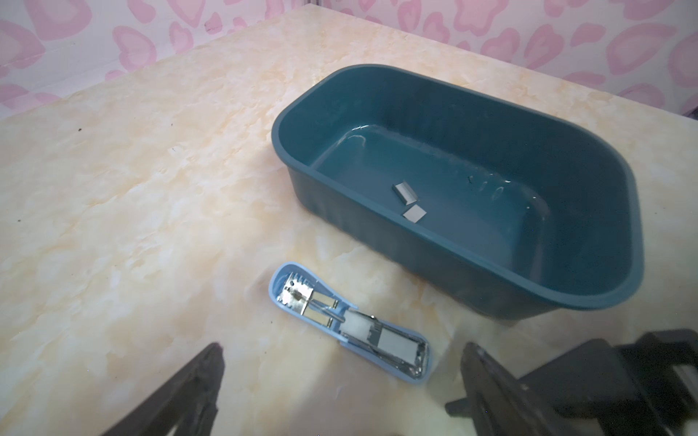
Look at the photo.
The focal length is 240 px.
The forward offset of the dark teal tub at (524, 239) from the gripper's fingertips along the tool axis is 11.7 cm.
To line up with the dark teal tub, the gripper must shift right.
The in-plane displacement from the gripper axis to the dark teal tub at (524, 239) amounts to 16.3 cm right and 2.3 cm down.
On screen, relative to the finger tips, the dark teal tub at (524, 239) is higher.
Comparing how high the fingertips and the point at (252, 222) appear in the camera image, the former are lower.
